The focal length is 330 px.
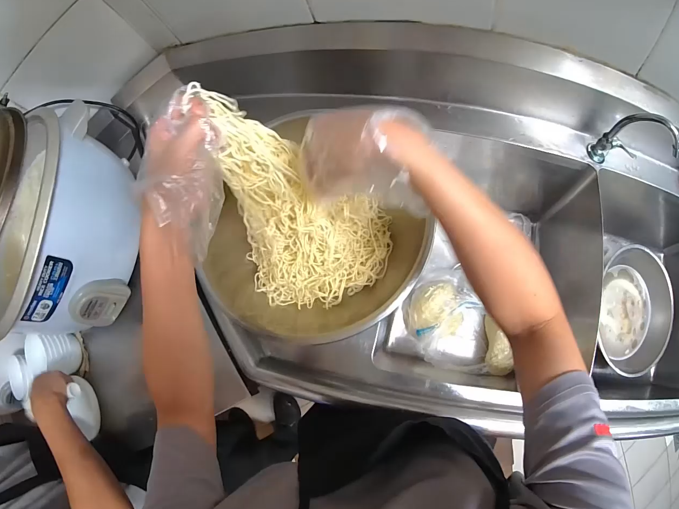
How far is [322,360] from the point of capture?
0.616 meters

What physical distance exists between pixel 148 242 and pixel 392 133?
0.706 feet

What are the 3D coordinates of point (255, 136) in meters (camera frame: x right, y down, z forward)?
(-0.084, -0.123, 0.321)

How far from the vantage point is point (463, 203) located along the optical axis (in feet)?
0.762

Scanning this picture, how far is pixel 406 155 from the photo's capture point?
0.235m

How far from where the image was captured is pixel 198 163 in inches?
8.75

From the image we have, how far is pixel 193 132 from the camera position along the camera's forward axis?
0.222 metres

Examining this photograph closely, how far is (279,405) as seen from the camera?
1.260m

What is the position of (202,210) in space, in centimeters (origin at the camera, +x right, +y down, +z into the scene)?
(-10.4, -3.4, 23.8)

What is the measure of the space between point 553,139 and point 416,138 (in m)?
0.480

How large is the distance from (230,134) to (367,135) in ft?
0.386

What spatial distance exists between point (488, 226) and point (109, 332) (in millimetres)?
708

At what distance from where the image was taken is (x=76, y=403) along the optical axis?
1.620ft

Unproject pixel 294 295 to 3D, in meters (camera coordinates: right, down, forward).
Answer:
(-0.071, 0.067, 0.528)

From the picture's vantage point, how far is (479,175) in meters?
0.906

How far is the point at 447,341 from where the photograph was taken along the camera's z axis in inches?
31.92

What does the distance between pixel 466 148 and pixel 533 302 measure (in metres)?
0.750
